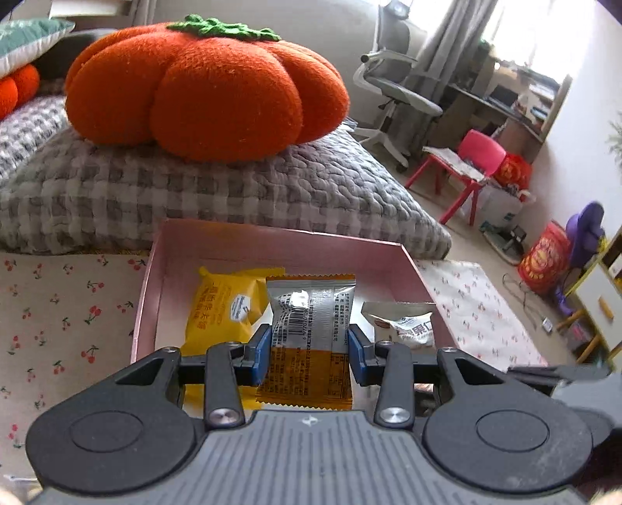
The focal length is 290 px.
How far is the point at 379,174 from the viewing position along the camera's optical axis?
15.26 inches

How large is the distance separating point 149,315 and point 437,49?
2.300 meters

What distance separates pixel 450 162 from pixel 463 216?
0.388 m

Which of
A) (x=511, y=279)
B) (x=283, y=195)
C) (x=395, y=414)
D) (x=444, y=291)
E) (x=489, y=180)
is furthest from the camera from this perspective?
(x=489, y=180)

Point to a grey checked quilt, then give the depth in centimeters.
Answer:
[194, 195], 25.7 centimeters

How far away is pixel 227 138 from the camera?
0.737 ft

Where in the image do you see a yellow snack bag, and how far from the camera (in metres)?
[222, 310], 0.183 metres

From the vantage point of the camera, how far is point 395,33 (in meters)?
1.372

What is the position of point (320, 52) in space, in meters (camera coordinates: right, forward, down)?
(0.084, 1.661, -1.513)

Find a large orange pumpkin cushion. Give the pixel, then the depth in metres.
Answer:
(206, 85), 0.192 metres

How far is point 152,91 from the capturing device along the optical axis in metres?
0.186

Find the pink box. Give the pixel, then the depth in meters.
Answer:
(272, 242), 0.272 meters

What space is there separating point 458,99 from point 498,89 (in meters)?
0.410

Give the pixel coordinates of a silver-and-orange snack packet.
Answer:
(311,330)

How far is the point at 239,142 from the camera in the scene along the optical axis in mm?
232

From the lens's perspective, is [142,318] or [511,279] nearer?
[142,318]

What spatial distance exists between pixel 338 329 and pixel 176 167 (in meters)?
0.222

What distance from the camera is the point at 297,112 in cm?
24.1

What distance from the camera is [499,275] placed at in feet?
3.872

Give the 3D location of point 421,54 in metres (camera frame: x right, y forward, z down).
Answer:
(0.810, 1.555, -1.500)

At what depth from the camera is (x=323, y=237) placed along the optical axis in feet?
0.929

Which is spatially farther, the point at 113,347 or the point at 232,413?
the point at 113,347
